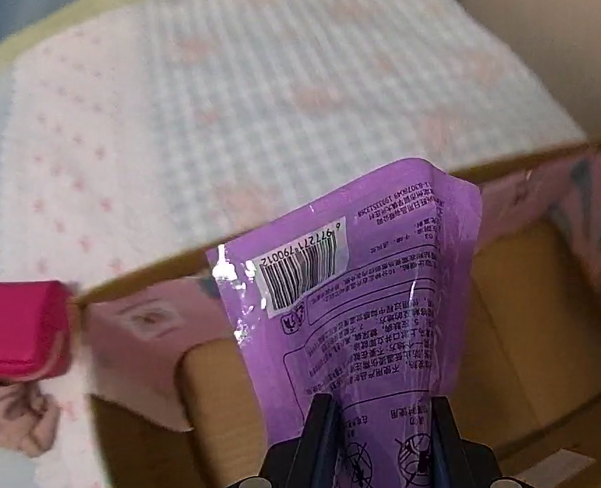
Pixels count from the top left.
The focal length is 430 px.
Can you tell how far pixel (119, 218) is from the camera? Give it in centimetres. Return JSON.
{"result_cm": 33.9}

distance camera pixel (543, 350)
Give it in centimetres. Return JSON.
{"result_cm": 26.0}

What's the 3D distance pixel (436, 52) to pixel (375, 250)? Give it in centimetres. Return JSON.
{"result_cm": 36.0}

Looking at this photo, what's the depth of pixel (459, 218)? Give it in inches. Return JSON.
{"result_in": 5.0}

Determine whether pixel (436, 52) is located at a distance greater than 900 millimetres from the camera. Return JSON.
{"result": false}

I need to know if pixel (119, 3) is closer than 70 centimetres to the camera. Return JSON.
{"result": true}

